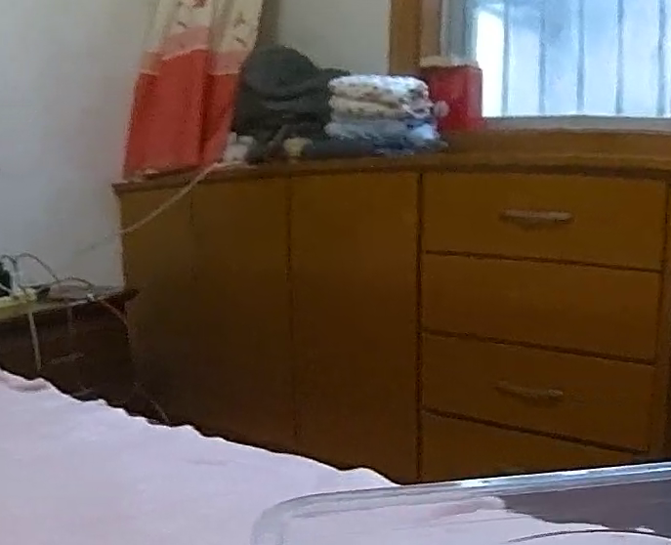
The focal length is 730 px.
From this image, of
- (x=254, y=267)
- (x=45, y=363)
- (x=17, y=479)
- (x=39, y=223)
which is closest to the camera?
(x=17, y=479)

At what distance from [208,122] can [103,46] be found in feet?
1.597

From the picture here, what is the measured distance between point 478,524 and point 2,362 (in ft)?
5.227

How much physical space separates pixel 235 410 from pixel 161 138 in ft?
2.776

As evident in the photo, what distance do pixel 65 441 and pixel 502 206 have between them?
88.4 centimetres

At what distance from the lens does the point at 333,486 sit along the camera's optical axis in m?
0.670

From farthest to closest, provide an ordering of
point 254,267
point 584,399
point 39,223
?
point 39,223 > point 254,267 > point 584,399

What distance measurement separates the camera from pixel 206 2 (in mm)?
2092

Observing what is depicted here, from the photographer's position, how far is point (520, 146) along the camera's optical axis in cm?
187.9

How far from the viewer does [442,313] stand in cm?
147.3

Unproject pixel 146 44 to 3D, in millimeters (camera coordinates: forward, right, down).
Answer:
(2284, -640, -765)

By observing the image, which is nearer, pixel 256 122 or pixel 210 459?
pixel 210 459

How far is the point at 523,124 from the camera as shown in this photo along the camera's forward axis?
1.913 meters

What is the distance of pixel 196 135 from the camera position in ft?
6.793

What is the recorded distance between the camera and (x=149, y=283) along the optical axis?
2.142m

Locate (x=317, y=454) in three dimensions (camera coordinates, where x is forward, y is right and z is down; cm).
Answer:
(174.3, -4.7, 43.7)

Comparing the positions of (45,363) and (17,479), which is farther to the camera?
(45,363)

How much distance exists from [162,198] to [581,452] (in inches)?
54.30

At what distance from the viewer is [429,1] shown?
78.04 inches

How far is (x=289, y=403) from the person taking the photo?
1.787 m

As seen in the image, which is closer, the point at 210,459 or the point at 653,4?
the point at 210,459

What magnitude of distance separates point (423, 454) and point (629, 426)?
1.576ft

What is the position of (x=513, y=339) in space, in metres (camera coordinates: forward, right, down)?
(1.369, 0.339, 0.126)
